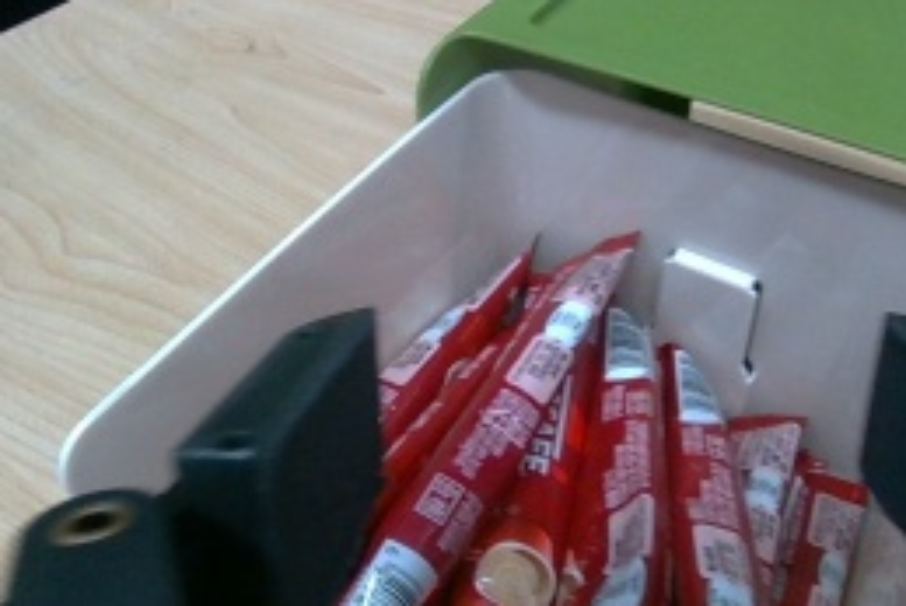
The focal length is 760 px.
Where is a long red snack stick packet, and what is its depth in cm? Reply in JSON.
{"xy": [453, 495], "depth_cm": 14.1}
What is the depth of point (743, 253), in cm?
18.7
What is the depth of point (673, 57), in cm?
16.8
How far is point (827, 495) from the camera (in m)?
0.212
